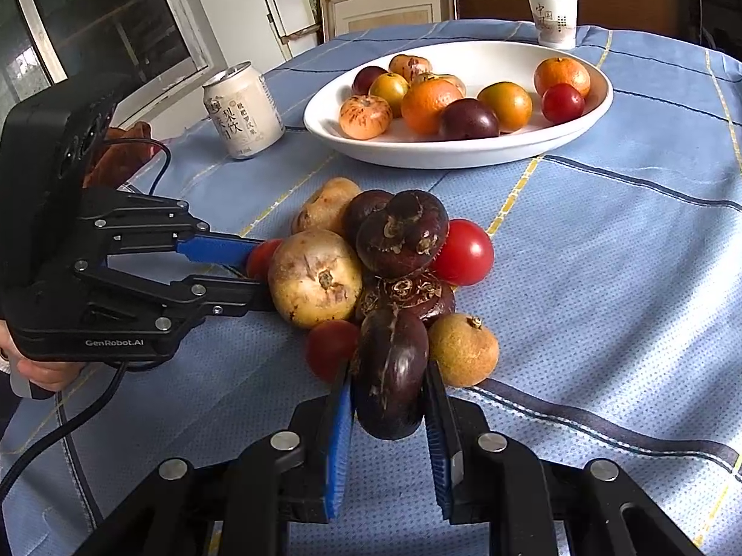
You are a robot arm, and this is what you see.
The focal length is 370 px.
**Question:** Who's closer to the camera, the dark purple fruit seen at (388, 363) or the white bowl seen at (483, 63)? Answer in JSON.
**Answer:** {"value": "dark purple fruit"}

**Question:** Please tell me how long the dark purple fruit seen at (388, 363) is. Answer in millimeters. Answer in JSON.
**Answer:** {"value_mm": 41}

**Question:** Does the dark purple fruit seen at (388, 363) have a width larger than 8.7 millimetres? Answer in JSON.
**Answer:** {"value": true}

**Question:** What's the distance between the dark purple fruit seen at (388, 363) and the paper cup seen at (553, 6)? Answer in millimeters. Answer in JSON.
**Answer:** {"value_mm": 492}

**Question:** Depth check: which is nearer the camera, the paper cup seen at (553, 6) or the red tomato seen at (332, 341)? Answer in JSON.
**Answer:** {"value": "red tomato"}

